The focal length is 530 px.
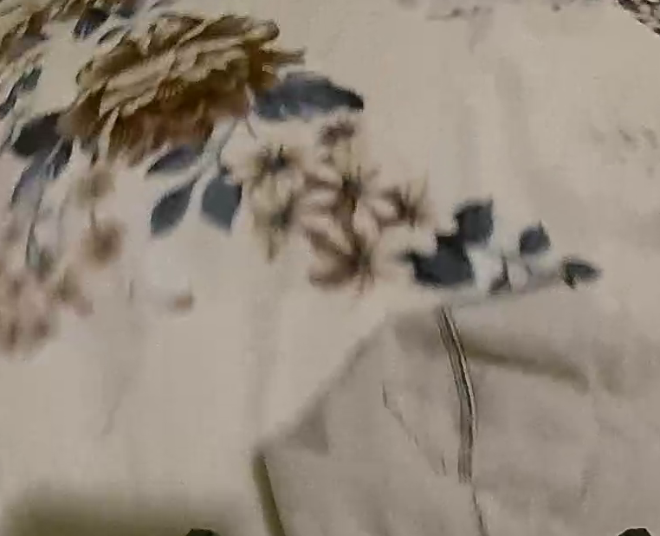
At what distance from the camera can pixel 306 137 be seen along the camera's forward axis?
286mm

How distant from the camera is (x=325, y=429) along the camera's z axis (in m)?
0.20

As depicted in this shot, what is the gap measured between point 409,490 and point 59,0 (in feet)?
1.92

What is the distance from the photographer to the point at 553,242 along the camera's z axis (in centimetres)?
22.9

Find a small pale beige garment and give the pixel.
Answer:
(585, 490)

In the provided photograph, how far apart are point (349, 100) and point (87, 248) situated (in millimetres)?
165

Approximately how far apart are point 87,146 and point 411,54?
213mm

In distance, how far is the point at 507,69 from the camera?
305 mm

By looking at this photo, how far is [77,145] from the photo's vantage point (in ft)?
1.05

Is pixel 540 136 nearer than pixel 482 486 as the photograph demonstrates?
No

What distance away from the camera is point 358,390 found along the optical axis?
0.664 feet

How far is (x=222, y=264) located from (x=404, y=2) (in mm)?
253

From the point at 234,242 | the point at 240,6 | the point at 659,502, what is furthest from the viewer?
the point at 240,6

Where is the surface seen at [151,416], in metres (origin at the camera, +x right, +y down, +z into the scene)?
(-0.077, 0.059, 0.210)

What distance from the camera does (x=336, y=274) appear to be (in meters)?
0.23

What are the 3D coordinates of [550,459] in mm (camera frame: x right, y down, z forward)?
(82, 70, 176)

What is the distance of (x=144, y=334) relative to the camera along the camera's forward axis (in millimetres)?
232

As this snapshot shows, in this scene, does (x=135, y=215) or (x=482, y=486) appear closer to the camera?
(x=482, y=486)

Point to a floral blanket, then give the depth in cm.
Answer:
(151, 143), 30.4 cm
